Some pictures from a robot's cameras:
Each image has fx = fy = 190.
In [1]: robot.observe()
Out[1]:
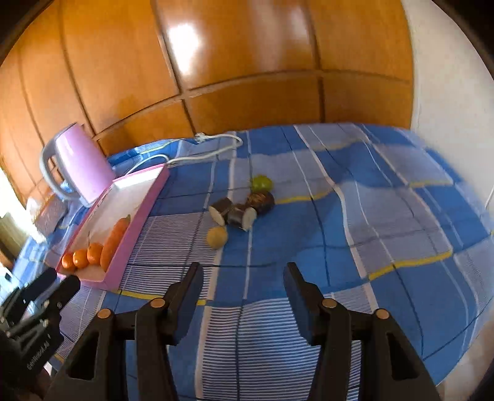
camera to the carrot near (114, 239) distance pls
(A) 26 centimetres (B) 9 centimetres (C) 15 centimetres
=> (A)
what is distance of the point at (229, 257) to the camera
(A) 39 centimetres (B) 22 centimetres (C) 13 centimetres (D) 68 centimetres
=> (B)
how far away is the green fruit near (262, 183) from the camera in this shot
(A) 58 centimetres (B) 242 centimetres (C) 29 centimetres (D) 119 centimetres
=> (C)
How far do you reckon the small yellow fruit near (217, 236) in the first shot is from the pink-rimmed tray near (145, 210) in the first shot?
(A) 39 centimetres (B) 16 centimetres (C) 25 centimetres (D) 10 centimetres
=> (B)
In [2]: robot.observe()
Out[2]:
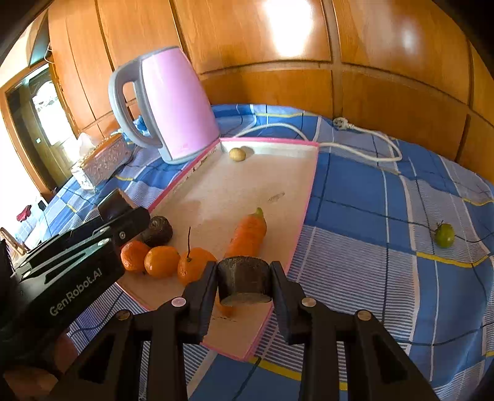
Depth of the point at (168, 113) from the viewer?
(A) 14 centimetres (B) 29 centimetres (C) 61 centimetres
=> (B)
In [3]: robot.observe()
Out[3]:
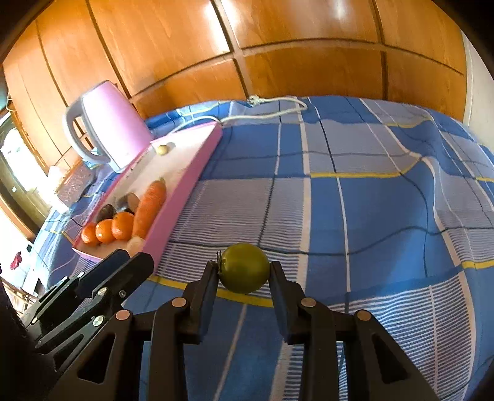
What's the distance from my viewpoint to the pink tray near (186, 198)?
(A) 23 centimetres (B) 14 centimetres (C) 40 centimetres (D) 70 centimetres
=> (A)
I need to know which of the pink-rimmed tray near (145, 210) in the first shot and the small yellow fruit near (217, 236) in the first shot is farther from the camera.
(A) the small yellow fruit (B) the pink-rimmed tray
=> (B)
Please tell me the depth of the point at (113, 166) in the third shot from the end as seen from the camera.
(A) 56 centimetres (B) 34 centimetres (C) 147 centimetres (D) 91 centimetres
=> (A)
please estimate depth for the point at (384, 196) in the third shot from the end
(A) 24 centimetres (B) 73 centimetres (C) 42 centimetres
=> (A)
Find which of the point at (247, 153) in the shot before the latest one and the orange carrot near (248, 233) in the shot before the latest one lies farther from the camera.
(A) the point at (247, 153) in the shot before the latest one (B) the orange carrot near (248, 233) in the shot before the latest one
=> (A)
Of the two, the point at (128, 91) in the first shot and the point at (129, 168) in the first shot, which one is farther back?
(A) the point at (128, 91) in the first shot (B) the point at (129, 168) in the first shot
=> (B)
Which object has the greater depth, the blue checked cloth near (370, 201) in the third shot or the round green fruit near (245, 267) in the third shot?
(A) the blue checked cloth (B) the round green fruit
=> (A)
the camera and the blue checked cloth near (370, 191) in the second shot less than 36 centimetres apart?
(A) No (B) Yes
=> (B)
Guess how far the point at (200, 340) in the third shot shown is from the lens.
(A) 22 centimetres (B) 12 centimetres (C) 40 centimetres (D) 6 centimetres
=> (D)
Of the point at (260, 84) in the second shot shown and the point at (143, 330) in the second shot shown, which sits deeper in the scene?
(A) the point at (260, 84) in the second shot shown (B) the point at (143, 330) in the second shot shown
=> (A)
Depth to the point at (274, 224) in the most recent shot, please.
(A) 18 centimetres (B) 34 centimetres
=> (A)
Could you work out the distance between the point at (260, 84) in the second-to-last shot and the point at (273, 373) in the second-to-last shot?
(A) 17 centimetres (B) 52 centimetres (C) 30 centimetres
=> (B)
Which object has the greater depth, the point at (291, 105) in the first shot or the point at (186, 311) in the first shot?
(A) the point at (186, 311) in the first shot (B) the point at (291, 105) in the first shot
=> (B)
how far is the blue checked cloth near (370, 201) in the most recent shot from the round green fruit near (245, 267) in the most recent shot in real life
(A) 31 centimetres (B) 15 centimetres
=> (B)
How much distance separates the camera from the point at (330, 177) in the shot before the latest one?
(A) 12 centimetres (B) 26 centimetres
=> (B)
